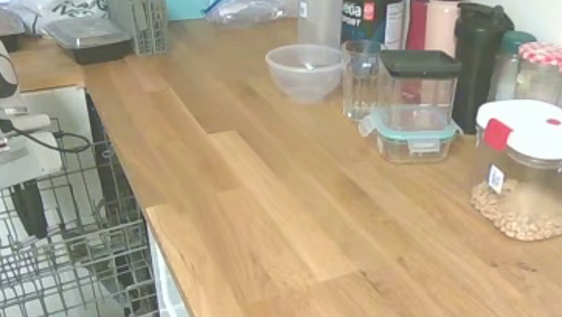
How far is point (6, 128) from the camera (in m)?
0.987
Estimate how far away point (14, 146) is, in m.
1.009
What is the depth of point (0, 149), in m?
1.018
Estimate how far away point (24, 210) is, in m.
1.050
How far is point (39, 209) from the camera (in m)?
1.054
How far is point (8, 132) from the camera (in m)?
0.987
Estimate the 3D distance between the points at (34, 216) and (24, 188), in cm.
5.2
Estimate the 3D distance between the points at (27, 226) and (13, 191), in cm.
6.4
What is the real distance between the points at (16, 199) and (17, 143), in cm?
11.2
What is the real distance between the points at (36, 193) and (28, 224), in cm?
5.6
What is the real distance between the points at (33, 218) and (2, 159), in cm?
11.4
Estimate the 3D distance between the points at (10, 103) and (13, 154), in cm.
8.6
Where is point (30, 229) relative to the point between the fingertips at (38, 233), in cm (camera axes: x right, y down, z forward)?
-1.0, -0.9, -0.7
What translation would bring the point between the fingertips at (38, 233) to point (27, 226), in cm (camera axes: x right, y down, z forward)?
-1.5, -1.4, -0.8
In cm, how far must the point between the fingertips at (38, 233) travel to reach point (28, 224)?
2.2
